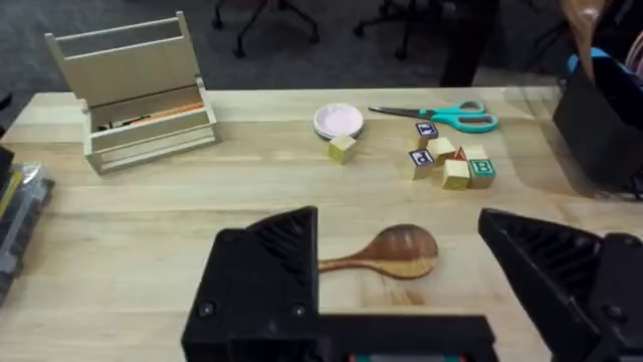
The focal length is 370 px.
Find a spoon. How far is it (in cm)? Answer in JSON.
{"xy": [400, 252], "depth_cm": 44.2}
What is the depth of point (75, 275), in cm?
43.9
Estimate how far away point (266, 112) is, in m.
0.633
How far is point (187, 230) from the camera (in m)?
0.479
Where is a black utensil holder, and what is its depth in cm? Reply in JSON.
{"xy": [599, 111], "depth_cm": 45.6}
